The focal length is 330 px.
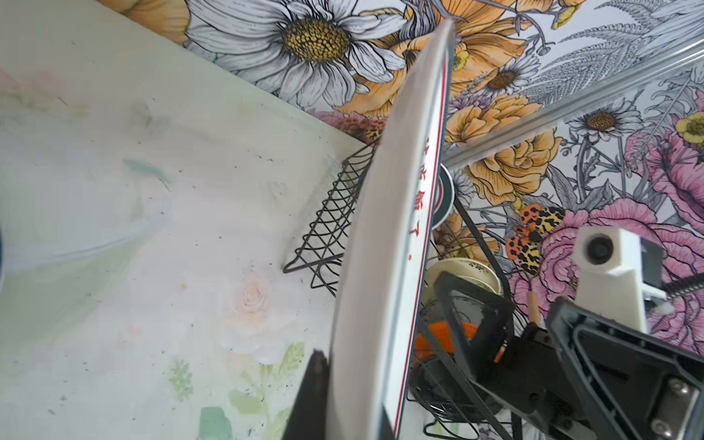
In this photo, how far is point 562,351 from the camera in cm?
18.0

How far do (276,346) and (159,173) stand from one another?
0.243 meters

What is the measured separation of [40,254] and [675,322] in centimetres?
94.8

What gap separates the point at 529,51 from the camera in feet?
1.943

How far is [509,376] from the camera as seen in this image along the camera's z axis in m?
0.255

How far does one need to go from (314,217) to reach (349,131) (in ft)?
0.855

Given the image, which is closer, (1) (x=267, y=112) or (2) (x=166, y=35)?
(2) (x=166, y=35)

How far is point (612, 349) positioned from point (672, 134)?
2.346ft

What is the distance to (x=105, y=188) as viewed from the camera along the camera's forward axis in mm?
322

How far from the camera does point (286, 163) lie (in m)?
0.538

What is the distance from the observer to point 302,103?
60.9 centimetres

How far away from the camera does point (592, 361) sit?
0.657 ft

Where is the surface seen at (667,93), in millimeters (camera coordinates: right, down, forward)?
(638, -243, 676)

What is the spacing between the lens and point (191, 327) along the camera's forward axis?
356mm

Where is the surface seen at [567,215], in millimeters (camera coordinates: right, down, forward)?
(482, -15, 769)

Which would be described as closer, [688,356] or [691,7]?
[688,356]

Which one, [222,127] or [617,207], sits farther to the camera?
[617,207]
